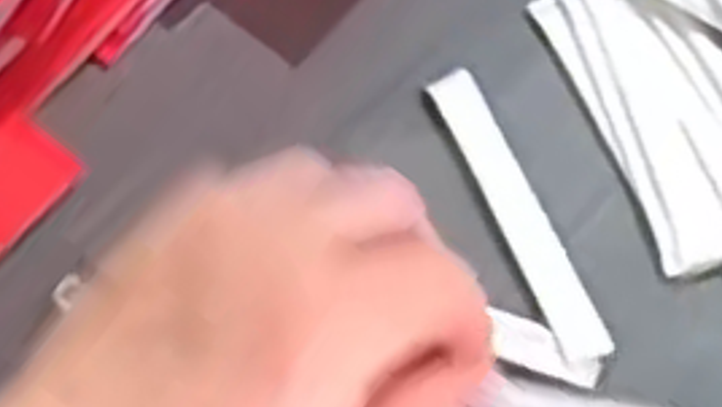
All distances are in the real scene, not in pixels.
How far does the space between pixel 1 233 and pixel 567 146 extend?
0.151m

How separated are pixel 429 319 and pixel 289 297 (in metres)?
0.036

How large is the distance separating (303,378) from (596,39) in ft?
0.566

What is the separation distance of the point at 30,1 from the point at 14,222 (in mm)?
59

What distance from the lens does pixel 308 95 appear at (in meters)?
0.444

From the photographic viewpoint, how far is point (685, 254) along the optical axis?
0.421m

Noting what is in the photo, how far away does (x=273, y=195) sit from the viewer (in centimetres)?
34.1

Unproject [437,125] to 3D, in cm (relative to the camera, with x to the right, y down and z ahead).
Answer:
(2.1, -2.1, 43.9)

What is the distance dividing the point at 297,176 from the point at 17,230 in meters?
0.106

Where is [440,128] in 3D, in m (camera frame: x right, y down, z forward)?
(0.022, -0.021, 0.439)

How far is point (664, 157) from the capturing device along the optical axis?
17.00 inches

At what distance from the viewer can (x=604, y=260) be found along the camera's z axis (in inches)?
16.69

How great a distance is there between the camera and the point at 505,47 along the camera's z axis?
1.464 feet

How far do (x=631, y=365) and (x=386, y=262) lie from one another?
109 mm

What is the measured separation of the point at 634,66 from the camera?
44.2cm

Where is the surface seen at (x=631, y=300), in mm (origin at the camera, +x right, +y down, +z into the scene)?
(72, 26, 421)

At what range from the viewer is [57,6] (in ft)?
1.434

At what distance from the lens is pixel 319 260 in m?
0.322
